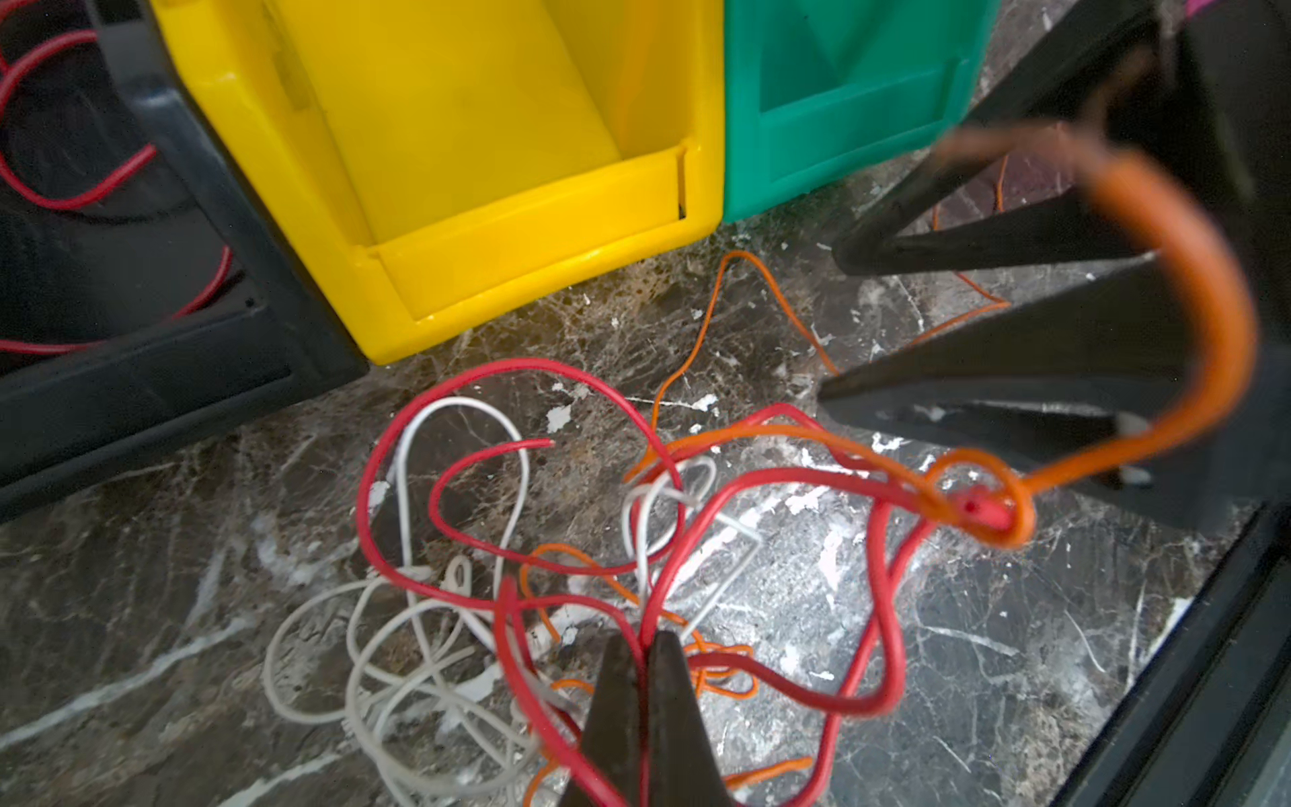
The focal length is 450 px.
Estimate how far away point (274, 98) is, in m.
0.098
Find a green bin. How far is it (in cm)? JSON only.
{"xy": [836, 60], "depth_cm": 21.7}
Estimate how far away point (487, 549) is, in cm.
15.0
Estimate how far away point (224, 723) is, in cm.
12.9
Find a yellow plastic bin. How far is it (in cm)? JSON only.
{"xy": [473, 152], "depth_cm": 17.2}
